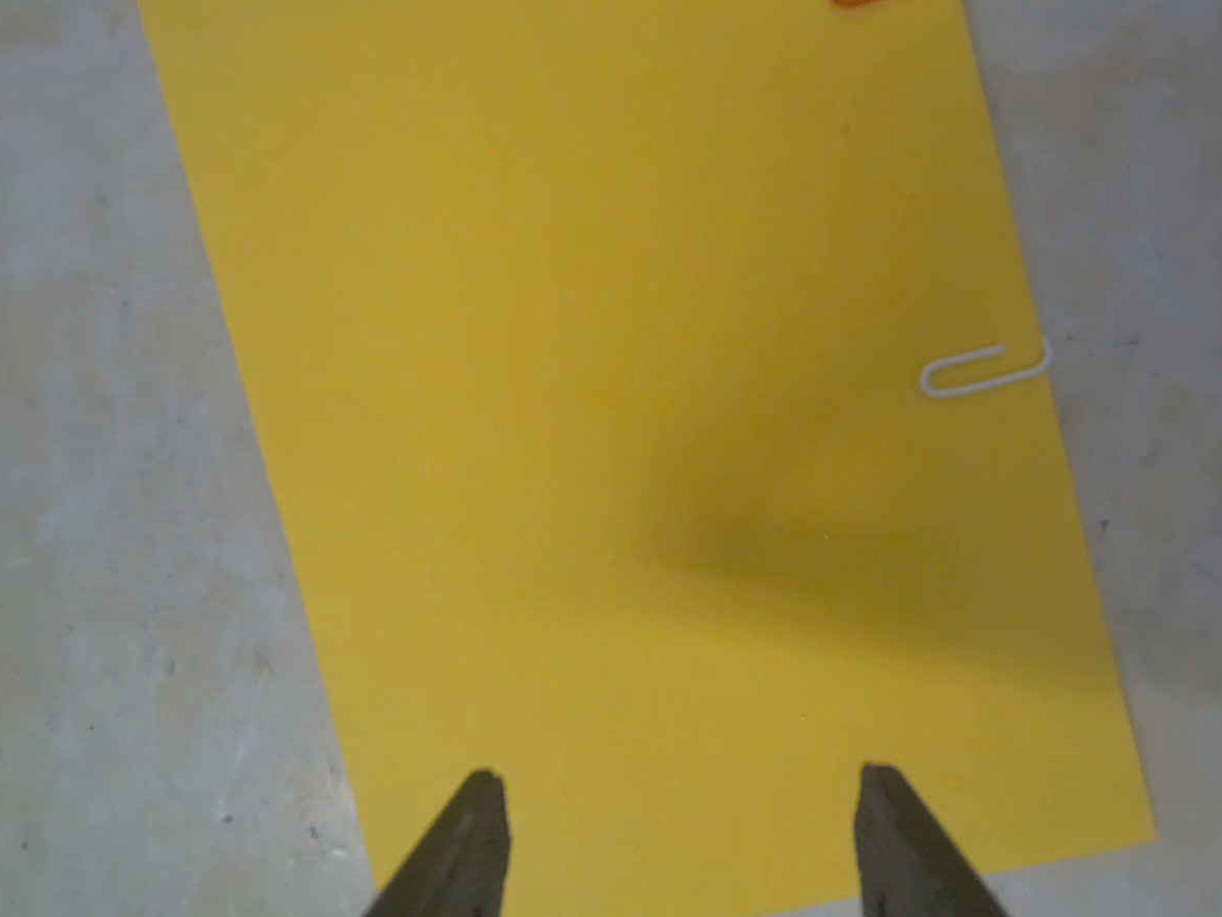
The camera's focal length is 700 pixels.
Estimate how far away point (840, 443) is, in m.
0.123
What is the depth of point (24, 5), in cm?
14.3
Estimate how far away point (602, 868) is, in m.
0.135
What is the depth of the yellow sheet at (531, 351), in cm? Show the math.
Physical size ~ 14.6 cm
Edge pixels: (255, 419), (1013, 235)
Size in pixels = sqrt((1013 - 255)**2 + (419 - 235)**2) = 780 px
Distance = focal length * physical size / size in pixels = 700 * 14.6 / 780 = 13.1 cm
